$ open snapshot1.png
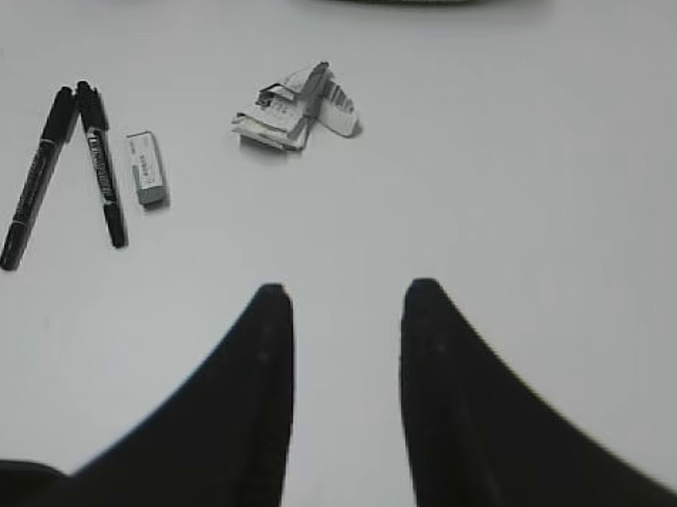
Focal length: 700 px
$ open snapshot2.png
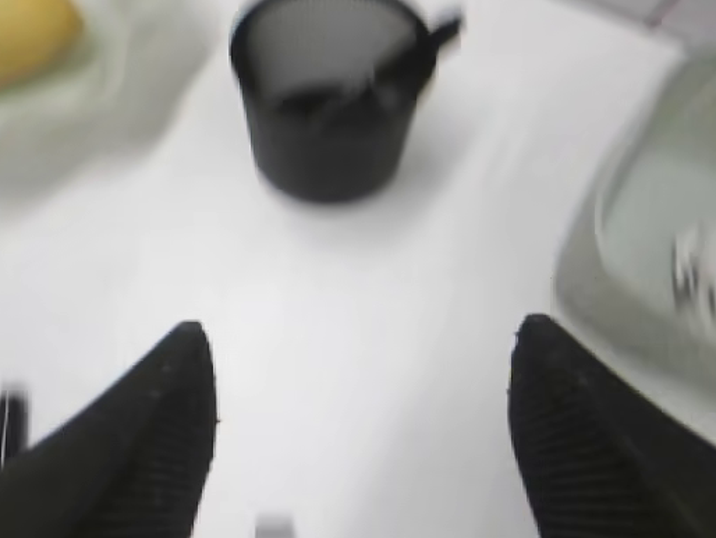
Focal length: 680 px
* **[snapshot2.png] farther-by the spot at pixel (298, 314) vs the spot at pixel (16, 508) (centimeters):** 24.3
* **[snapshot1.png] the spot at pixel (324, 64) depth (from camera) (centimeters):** 42.1
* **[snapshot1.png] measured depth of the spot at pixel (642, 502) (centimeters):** 6.4
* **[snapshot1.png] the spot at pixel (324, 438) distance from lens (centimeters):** 33.1
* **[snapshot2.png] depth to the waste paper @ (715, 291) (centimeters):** 32.8
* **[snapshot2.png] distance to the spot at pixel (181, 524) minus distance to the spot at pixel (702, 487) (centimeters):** 3.2
